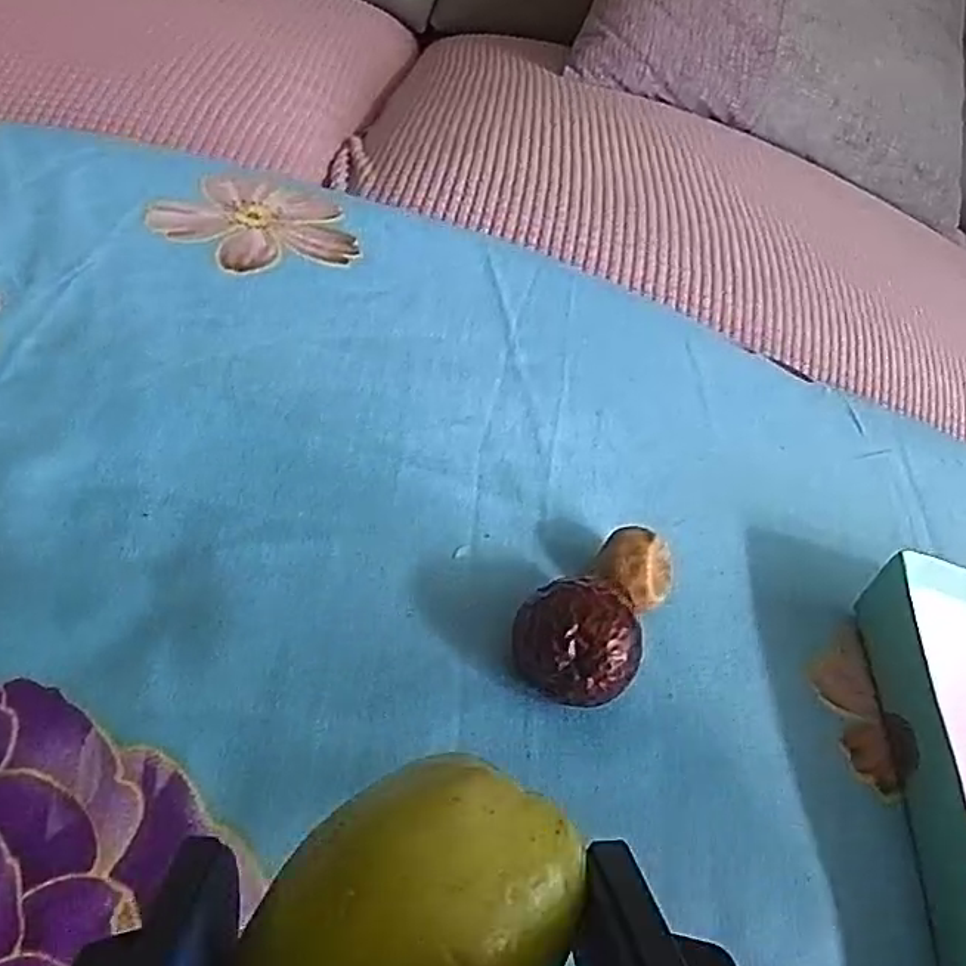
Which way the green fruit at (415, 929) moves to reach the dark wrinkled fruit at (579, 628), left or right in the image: right.
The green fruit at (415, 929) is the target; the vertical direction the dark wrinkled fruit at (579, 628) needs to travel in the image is down.
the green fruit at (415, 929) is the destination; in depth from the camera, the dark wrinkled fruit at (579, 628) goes closer
